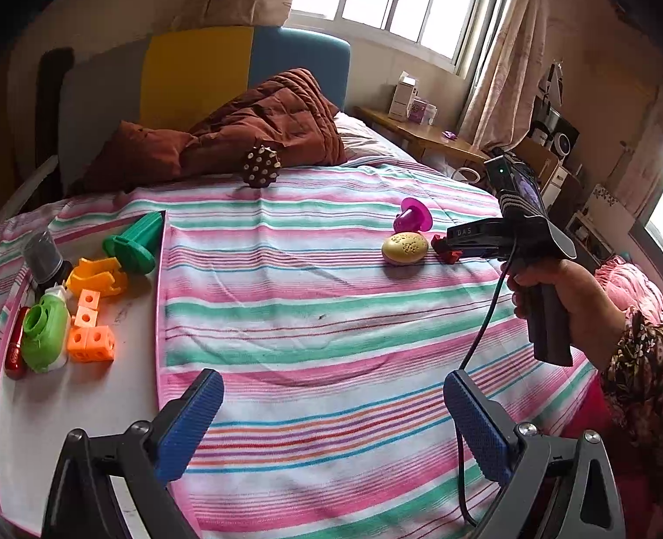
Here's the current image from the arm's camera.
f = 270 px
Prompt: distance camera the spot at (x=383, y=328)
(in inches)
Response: The camera is 9.2 inches from the spot at (x=383, y=328).

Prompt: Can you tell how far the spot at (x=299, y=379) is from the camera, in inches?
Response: It's 7.1 inches away.

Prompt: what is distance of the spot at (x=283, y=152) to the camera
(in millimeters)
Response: Somewhere near 425 millimeters.

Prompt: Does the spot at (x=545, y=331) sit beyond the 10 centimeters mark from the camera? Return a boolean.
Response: True

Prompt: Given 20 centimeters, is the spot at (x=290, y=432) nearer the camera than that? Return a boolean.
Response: True

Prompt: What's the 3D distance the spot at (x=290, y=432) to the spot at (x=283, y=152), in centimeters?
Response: approx 41.6 centimeters

